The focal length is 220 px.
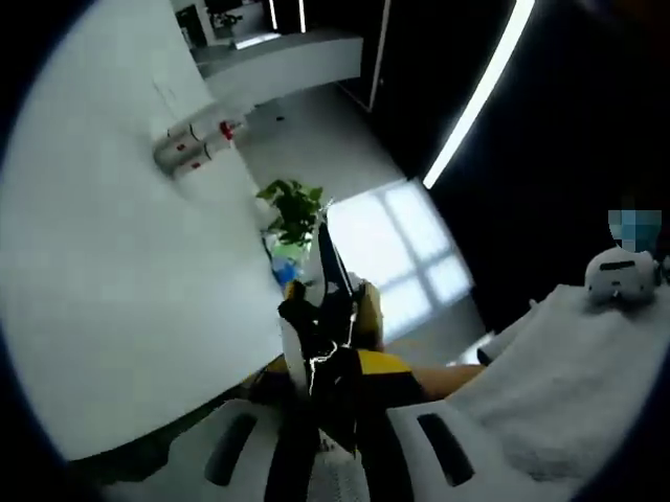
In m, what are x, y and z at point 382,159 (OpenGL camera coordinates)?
(0.616, 1.298, -2.929)

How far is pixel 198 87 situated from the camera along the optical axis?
0.566m

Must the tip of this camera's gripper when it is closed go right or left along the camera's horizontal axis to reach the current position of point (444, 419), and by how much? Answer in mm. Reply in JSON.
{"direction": "right", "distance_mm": 33}

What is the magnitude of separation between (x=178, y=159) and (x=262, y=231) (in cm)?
77.5

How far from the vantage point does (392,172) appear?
9.489ft

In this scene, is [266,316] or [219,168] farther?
[219,168]

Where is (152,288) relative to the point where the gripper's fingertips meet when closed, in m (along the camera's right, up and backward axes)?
(-0.207, 0.009, -0.056)

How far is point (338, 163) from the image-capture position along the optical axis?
9.255ft

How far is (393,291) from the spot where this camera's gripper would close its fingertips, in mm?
2496

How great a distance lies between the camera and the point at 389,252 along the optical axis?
2.613 m

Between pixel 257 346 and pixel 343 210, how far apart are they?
93.42 inches

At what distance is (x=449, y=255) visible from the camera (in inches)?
105.99

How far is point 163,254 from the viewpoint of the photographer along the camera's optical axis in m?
0.226

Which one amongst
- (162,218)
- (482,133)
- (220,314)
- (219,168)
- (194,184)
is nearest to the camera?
(162,218)

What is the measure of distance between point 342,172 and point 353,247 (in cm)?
102.6

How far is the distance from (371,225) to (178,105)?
2.442 metres

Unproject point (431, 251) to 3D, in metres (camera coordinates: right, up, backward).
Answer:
(1.186, -0.008, -2.678)

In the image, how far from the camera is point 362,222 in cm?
266.5

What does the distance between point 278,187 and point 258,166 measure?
1928 mm

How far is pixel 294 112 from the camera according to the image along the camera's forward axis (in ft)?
9.710

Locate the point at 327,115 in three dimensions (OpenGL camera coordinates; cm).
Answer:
(-18.9, 212.0, -301.8)

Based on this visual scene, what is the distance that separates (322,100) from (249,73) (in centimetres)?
152.4

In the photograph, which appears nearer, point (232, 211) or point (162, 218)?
point (162, 218)

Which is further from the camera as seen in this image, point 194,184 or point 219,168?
point 219,168

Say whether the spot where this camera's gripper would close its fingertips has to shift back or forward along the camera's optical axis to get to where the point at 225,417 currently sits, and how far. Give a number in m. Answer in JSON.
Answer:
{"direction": "back", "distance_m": 0.077}

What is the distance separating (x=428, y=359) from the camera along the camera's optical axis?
233.9 cm

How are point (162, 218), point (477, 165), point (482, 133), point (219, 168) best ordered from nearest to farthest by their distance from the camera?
point (162, 218) → point (219, 168) → point (482, 133) → point (477, 165)
